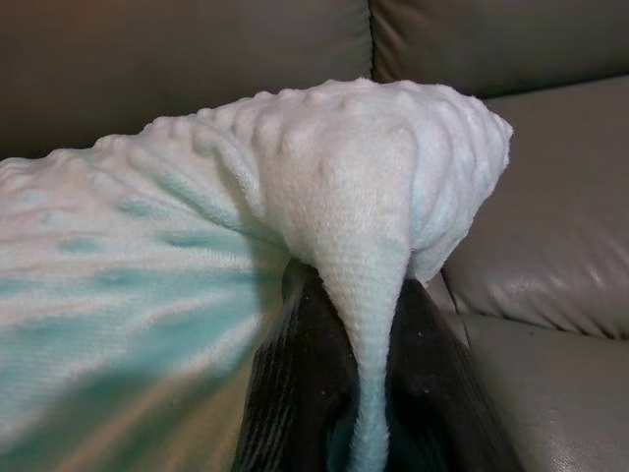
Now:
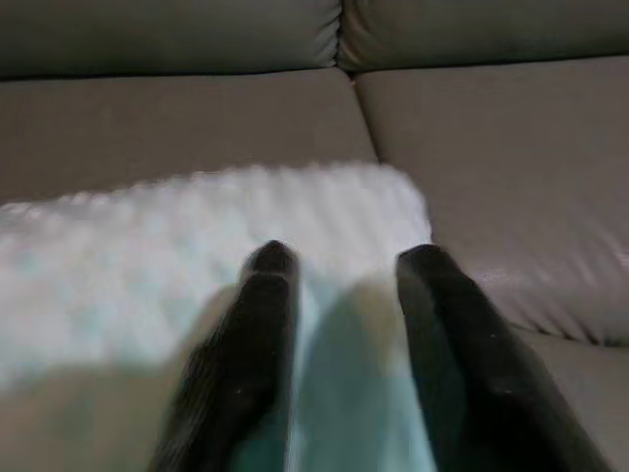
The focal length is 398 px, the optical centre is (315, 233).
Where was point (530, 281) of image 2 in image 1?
[546, 287]
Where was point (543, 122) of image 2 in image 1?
[556, 145]
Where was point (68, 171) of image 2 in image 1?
hidden
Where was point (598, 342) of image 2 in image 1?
[613, 336]
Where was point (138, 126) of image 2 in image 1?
hidden
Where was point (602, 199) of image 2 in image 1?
[612, 211]
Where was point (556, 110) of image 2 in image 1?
[568, 133]
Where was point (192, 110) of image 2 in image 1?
hidden
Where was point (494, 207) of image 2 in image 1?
[513, 226]
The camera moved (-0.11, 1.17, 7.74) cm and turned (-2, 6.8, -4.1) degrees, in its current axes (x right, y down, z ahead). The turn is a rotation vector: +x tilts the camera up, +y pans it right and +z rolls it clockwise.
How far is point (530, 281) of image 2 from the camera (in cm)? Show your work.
In image 1: (546, 287)
Lens distortion: small
With the camera's turn undone = (546, 287) rotated by (2, -6.8, 4.1) degrees = (482, 284)
Shift in x = 482 − 530 = -48 px
Pixels from centre = 482 − 315 = 167 px
Depth = (focal length × move right − pixels from centre × move ahead) ÷ shift = (398 × (-0.11) − 167 × 7.74) ÷ (-48) = (-43.78 − 1292.58) ÷ (-48) = -1336.36 ÷ (-48) = 27.8 cm
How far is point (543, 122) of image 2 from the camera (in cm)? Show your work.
In image 1: (556, 145)
Lens distortion: small
With the camera's turn undone = (556, 145) rotated by (2, -6.8, 4.1) degrees = (503, 151)
Shift in x = 503 − 543 = -40 px
Pixels from centre = 503 − 315 = 188 px
Depth = (focal length × move right − pixels from centre × move ahead) ÷ shift = (398 × (-0.11) − 188 × 7.74) ÷ (-40) = (-43.78 − 1455.12) ÷ (-40) = -1498.9 ÷ (-40) = 37.5 cm
